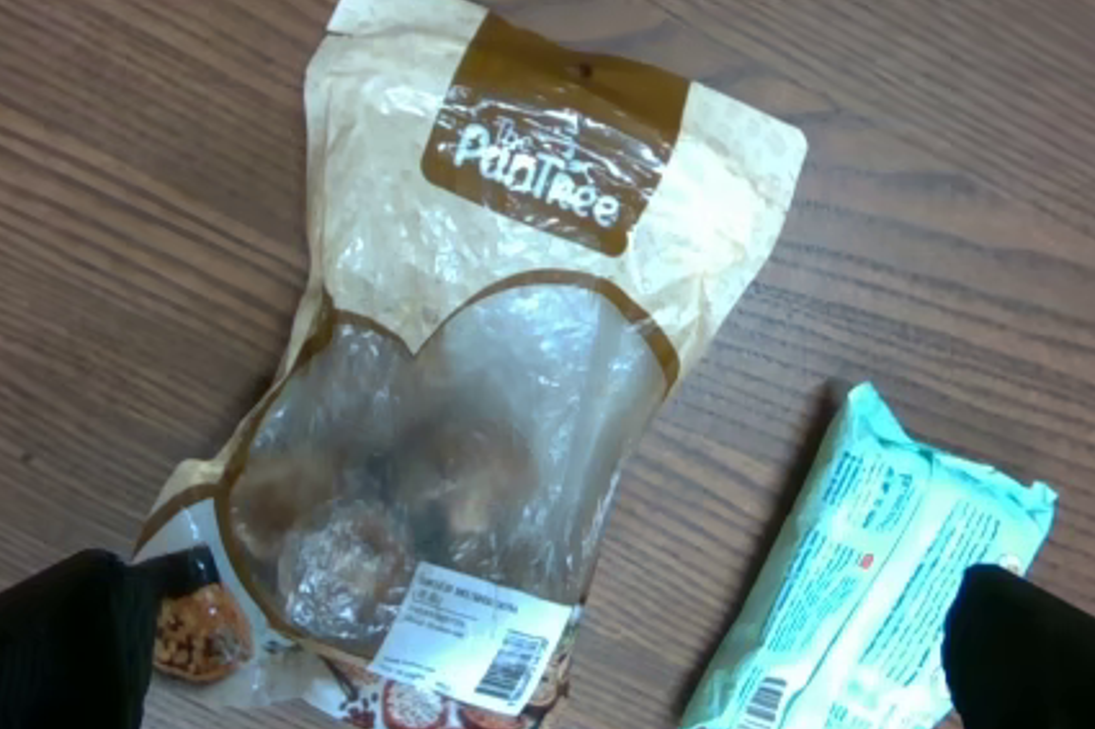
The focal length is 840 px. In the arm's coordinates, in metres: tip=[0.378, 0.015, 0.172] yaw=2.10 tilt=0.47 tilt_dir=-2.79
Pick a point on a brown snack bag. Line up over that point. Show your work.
Brown snack bag: at (552, 189)
Where the gripper would land: (490, 425)
Error right in the picture ≈ 0.018 m
Error up in the picture ≈ 0.071 m
Picture right, in the arm's axes = (cos(yaw), sin(yaw)) = (cos(2.10), sin(2.10)) = (-0.505, 0.863)
Picture up, in the arm's axes = (-sin(yaw), cos(yaw)) = (-0.863, -0.505)
Move = error right × picture right + error up × picture up = 0.018 × (-0.505, 0.863) + 0.071 × (-0.863, -0.505) = (-0.070, -0.020) m
New position = tip + move = (0.378, 0.015) + (-0.070, -0.020) = (0.308, -0.005) m
Distance to move = √((-0.070)² + (-0.020)²) = 0.073 m
Lined up to begin with (within 0.02 m)? 0.073 ≥ 0.02, so no
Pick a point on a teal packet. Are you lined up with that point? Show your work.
Teal packet: at (823, 694)
Where the gripper would land: (490, 425)
Error right in the picture ≈ 0.106 m
Error up in the picture ≈ -0.086 m
Picture right, in the arm's axes = (cos(yaw), sin(yaw)) = (cos(2.10), sin(2.10)) = (-0.505, 0.863)
Picture up, in the arm's axes = (-sin(yaw), cos(yaw)) = (-0.863, -0.505)
Move = error right × picture right + error up × picture up = 0.106 × (-0.505, 0.863) + (-0.086) × (-0.863, -0.505) = (0.021, 0.135) m
New position = tip + move = (0.378, 0.015) + (0.021, 0.135) = (0.399, 0.150) m
Distance to move = √(0.021² + 0.135²) = 0.137 m
Lined up (within 0.02 m)? 0.137 ≥ 0.02, so no
